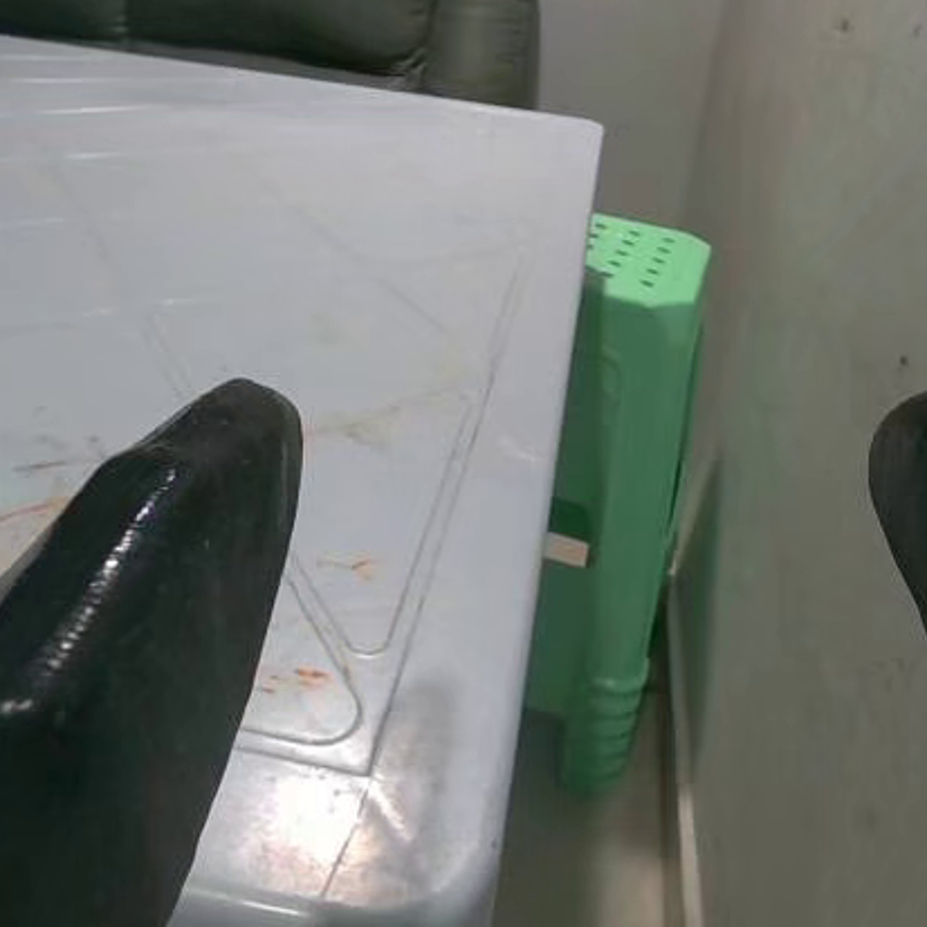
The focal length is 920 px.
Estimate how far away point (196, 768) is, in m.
0.073
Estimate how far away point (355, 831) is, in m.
0.171
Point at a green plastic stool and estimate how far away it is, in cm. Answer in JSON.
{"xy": [620, 481], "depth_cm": 94.2}
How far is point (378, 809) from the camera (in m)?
0.176
